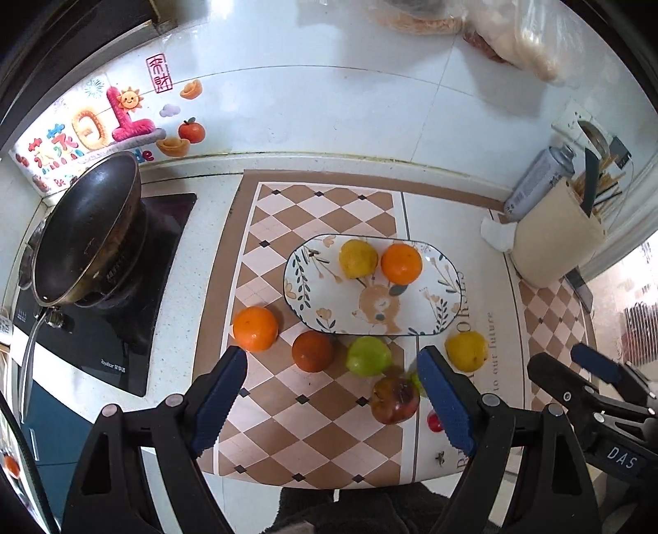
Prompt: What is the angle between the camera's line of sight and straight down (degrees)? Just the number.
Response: 27

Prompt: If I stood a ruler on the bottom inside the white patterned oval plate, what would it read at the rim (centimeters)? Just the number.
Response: 1.9

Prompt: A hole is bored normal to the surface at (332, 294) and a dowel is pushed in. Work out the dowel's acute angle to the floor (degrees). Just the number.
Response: 90

